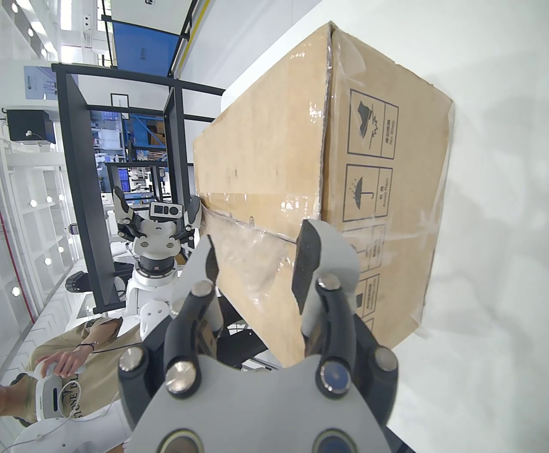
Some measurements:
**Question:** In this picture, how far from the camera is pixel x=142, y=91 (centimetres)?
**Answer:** roughly 258 centimetres

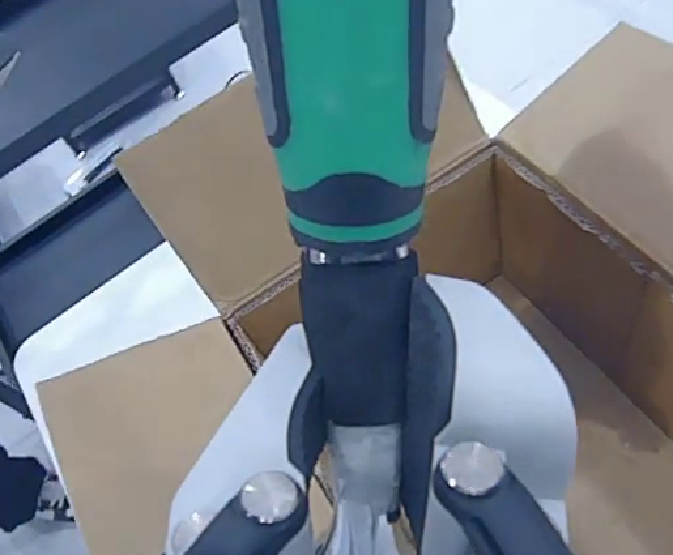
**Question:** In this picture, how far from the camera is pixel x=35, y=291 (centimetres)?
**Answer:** roughly 101 centimetres

